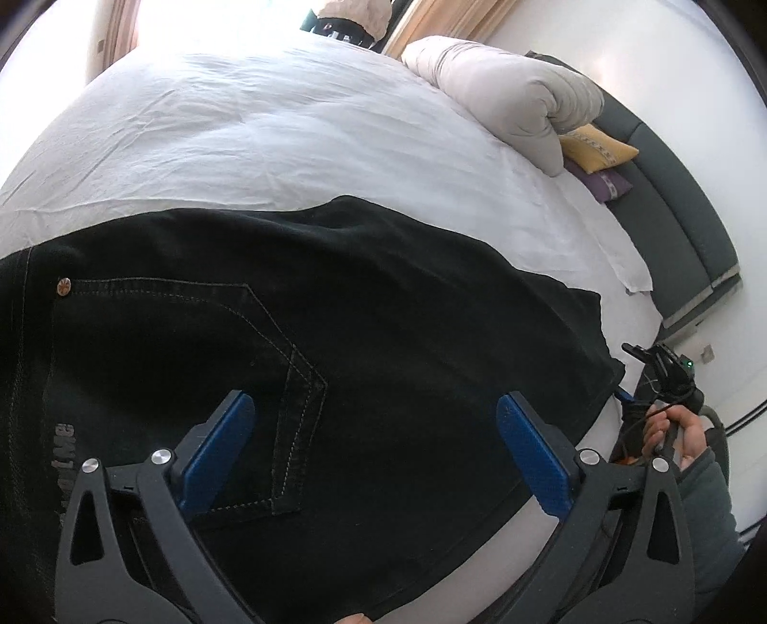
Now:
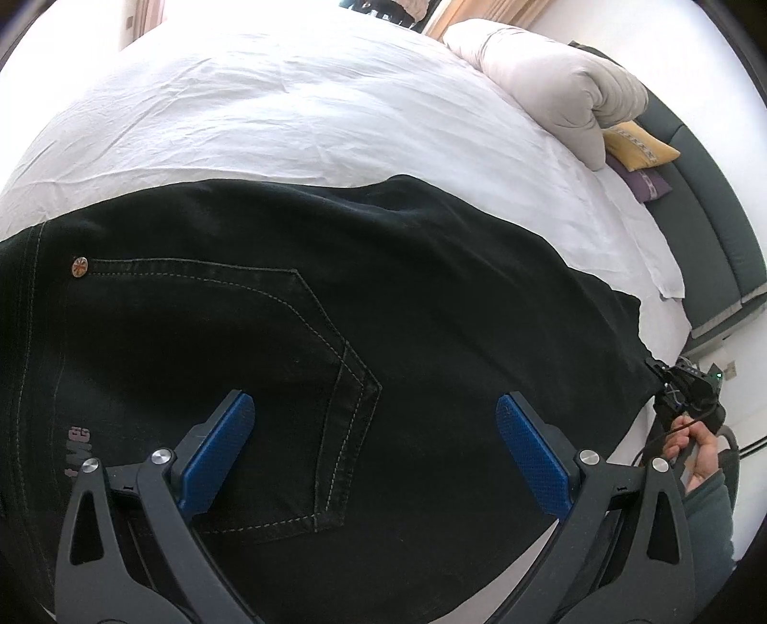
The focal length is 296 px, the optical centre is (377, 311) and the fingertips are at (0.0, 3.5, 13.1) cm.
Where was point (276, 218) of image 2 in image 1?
[229, 238]
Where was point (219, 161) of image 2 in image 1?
[181, 191]
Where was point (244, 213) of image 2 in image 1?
[202, 234]
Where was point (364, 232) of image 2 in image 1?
[305, 245]
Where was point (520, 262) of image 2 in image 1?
[464, 269]
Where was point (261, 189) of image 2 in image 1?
[217, 216]
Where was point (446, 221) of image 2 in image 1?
[386, 235]
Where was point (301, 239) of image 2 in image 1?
[251, 254]
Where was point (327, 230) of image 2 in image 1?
[273, 246]
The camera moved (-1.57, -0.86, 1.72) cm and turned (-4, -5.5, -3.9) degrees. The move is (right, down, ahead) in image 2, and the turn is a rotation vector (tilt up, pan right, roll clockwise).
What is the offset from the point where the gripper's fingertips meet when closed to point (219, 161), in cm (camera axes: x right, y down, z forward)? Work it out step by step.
Same point in image 1: (181, 191)
Lens distortion: too large to triangulate
Depth by eye ~ 16.0 cm
Right of the camera ~ -10.7 cm
Down from the camera ~ -10.1 cm
Offset = (right, down, depth) - fingertips = (-10.7, -10.1, 16.0) - (0.0, 3.5, 13.1) = (-10.7, -13.6, 2.9) cm
Would closing now pinch that exact spot? no
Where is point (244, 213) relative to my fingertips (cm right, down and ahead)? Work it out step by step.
Same point in image 1: (202, 234)
Lens distortion: too large to triangulate
Depth by eye ~ 13.6 cm
Right of the camera ~ -6.9 cm
Down from the camera ~ -5.1 cm
Offset = (right, down, depth) - fingertips = (-6.9, -5.1, 13.6) - (0.0, 3.5, 13.1) = (-6.9, -8.6, 0.5) cm
Would closing now pinch that exact spot? no
